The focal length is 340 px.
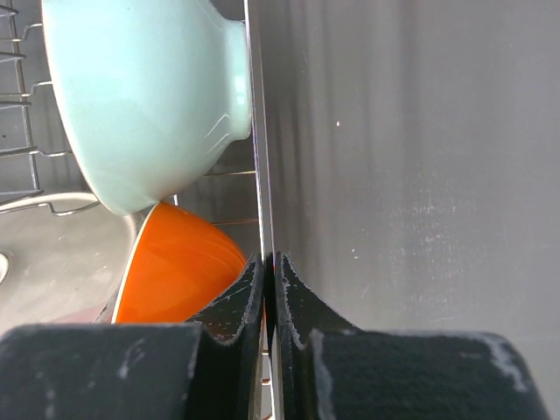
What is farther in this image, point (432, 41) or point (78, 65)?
point (432, 41)

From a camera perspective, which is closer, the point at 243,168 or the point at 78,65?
the point at 78,65

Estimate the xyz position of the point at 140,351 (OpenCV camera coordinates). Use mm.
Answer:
(-13, 13, 32)

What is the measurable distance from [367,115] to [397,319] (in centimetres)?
13.6

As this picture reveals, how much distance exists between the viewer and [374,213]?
223 mm

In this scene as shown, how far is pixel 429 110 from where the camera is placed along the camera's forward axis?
0.209m

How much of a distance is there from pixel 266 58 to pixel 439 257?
0.172 m

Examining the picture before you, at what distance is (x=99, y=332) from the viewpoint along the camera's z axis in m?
0.033

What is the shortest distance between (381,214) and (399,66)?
9.2 cm

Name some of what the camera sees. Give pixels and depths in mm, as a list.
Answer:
- mint bowl [149,96]: 118 mm

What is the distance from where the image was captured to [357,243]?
0.748 feet

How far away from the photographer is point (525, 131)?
0.656ft

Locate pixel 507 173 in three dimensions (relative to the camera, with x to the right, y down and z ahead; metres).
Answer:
(0.137, -0.024, 0.205)

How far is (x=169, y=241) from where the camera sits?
13.4 cm

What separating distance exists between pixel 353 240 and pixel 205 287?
124 mm

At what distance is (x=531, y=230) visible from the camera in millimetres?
206

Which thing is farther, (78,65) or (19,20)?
(19,20)

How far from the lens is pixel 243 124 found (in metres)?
0.144
